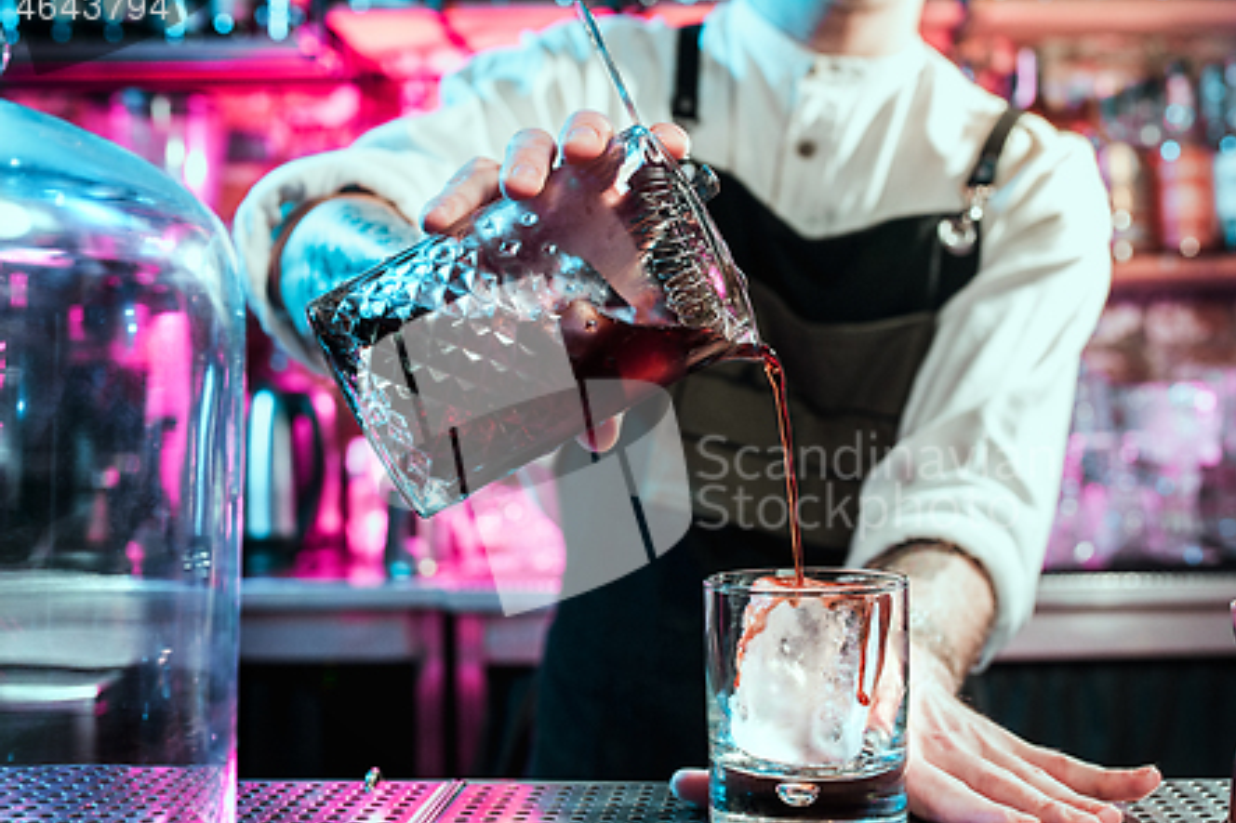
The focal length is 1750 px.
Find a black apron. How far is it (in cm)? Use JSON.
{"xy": [732, 417], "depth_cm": 131.1}
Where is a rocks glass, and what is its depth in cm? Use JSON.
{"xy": [807, 707], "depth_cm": 67.4}
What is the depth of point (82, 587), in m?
0.71
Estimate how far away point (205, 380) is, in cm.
75.6
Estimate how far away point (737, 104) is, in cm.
131.3
